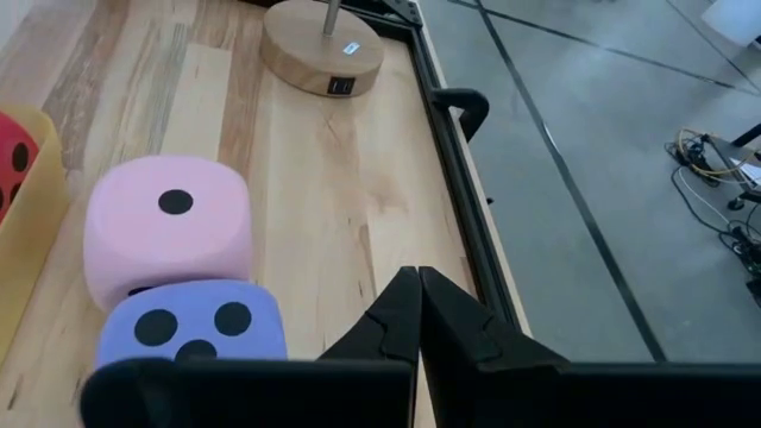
**If a wipe transition reveals the image starting from the right edge, is the gripper revealed after or before the purple die at <209, 319>?
1: before 2: after**
1

**To crop this photo so the red die at <19, 150> stays in but the pink die at <168, 221> is cut off, which side should I trim from, left or right?
1: right 2: left**
1

**Would a block dropped immediately to the image-right of the purple die at <209, 319> crowd the space between the purple die at <209, 319> and the red die at <19, 150>?
1: yes 2: no**
2

**Is the horizontal gap from the yellow tray at <32, 219> to the left edge bigger than half the image width?
1: yes 2: no**
2

